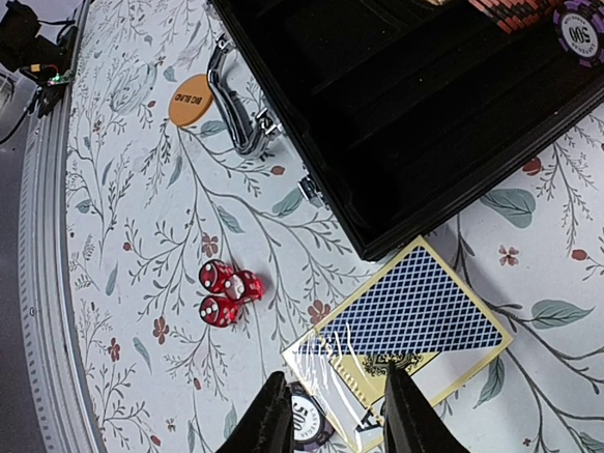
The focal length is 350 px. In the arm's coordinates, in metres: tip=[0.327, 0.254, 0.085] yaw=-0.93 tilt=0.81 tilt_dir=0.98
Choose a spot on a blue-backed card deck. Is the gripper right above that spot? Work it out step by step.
Blue-backed card deck: at (415, 317)
Going straight down, the gripper lands at: (381, 359)
Error right in the image ≈ 0.017 m
Error up in the image ≈ 0.019 m
Image right, in the arm's axes = (cos(yaw), sin(yaw)) = (cos(-0.93), sin(-0.93)) = (0.598, -0.802)
Image up, in the arm's axes = (-sin(yaw), cos(yaw)) = (0.802, 0.598)
Move = error right · image right + error up · image up = 0.017 · (0.598, -0.802) + 0.019 · (0.802, 0.598) = (0.025, -0.002) m
Goal = tip + move = (0.327, 0.254) + (0.025, -0.002) = (0.352, 0.252) m
Distance to move = √(0.025² + (-0.002)²) = 0.025 m
Lined up (within 0.02 m)? 0.025 ≥ 0.02, so no
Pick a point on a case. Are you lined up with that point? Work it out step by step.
Case: at (383, 133)
Going straight down, the gripper lands at: (381, 359)
Error right in the image ≈ 0.009 m
Error up in the image ≈ 0.108 m
Image right, in the arm's axes = (cos(yaw), sin(yaw)) = (cos(-0.93), sin(-0.93)) = (0.598, -0.802)
Image up, in the arm's axes = (-sin(yaw), cos(yaw)) = (0.802, 0.598)
Move = error right · image right + error up · image up = 0.009 · (0.598, -0.802) + 0.108 · (0.802, 0.598) = (0.092, 0.057) m
Goal = tip + move = (0.327, 0.254) + (0.092, 0.057) = (0.419, 0.311) m
Distance to move = √(0.092² + 0.057²) = 0.108 m
Lined up (within 0.02 m)? 0.108 ≥ 0.02, so no
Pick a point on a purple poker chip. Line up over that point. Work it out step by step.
Purple poker chip: at (314, 429)
Going straight down, the gripper lands at: (381, 359)
Error right in the image ≈ -0.040 m
Error up in the image ≈ -0.042 m
Image right, in the arm's axes = (cos(yaw), sin(yaw)) = (cos(-0.93), sin(-0.93)) = (0.598, -0.802)
Image up, in the arm's axes = (-sin(yaw), cos(yaw)) = (0.802, 0.598)
Move = error right · image right + error up · image up = -0.040 · (0.598, -0.802) + (-0.042) · (0.802, 0.598) = (-0.058, 0.007) m
Goal = tip + move = (0.327, 0.254) + (-0.058, 0.007) = (0.269, 0.261) m
Distance to move = √((-0.058)² + 0.007²) = 0.058 m
Lined up already (within 0.02 m)? 0.058 ≥ 0.02, so no
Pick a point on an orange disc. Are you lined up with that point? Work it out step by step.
Orange disc: at (192, 100)
Going straight down, the gripper lands at: (381, 359)
Error right in the image ≈ -0.146 m
Error up in the image ≈ 0.186 m
Image right, in the arm's axes = (cos(yaw), sin(yaw)) = (cos(-0.93), sin(-0.93)) = (0.598, -0.802)
Image up, in the arm's axes = (-sin(yaw), cos(yaw)) = (0.802, 0.598)
Move = error right · image right + error up · image up = -0.146 · (0.598, -0.802) + 0.186 · (0.802, 0.598) = (0.062, 0.228) m
Goal = tip + move = (0.327, 0.254) + (0.062, 0.228) = (0.389, 0.482) m
Distance to move = √(0.062² + 0.228²) = 0.236 m
Lined up (within 0.02 m)? 0.236 ≥ 0.02, so no
